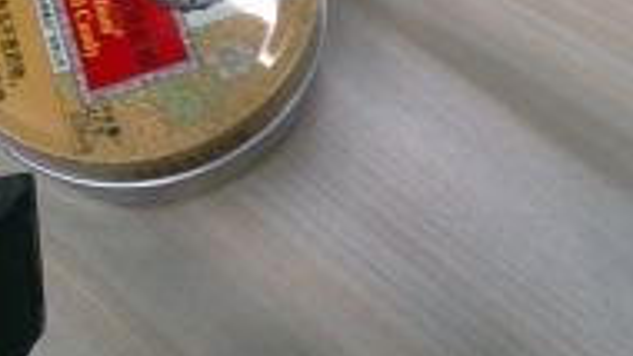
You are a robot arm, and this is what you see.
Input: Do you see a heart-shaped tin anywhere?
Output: No
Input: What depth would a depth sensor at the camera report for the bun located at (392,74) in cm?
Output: Can't see any bun
